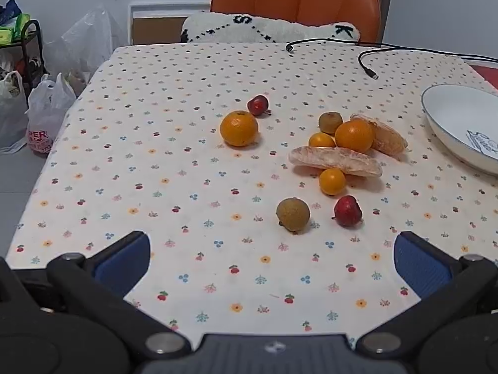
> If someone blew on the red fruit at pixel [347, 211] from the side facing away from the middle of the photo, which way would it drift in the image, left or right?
left
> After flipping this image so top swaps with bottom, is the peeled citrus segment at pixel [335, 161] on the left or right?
right
